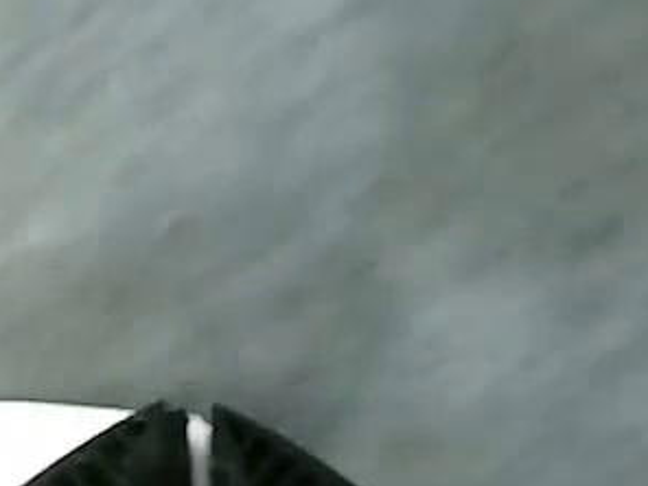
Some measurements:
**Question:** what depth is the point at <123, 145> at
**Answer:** It's 17.6 cm away.

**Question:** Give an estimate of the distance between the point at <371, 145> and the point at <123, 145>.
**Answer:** Best guess: 4.4 cm.

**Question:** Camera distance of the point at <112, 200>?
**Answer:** 17.7 cm.

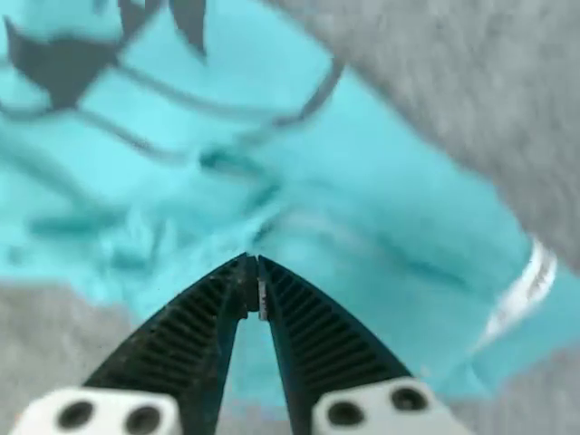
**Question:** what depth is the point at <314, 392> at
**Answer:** It's 8.2 cm away.

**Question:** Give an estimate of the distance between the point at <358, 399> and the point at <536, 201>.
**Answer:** Best guess: 11.5 cm.

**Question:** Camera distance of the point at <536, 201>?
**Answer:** 15.1 cm.

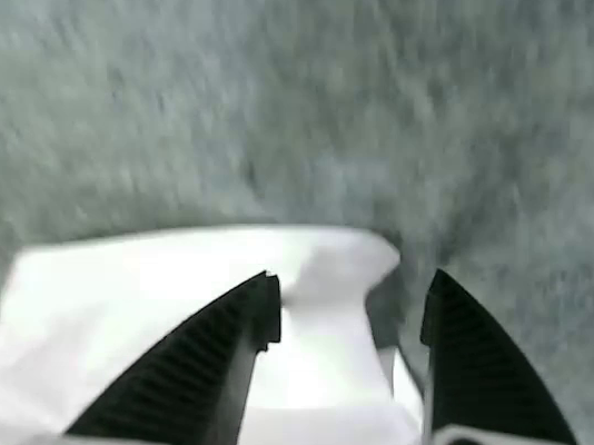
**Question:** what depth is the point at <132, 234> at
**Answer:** It's 14.7 cm away.

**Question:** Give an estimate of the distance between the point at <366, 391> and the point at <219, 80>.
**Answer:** Best guess: 9.4 cm.

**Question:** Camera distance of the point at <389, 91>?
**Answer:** 11.4 cm.

